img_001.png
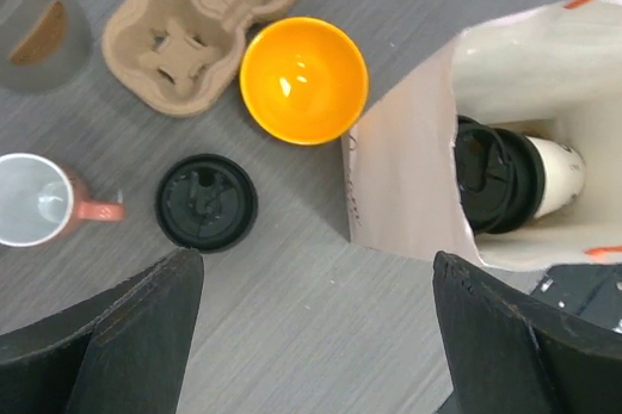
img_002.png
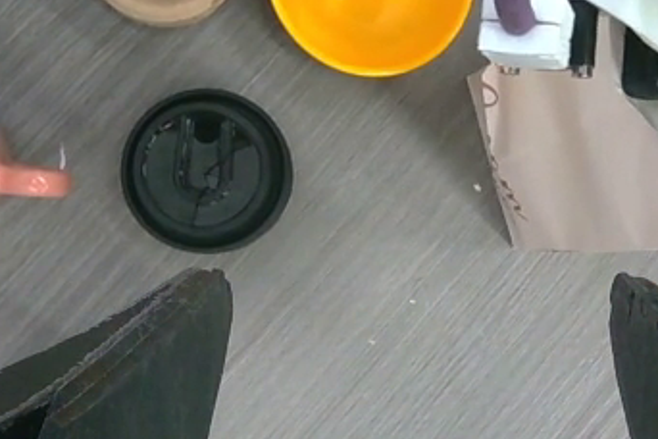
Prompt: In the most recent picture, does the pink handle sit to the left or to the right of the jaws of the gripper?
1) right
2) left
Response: 2) left

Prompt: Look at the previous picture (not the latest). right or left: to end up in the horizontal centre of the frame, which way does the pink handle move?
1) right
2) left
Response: 1) right

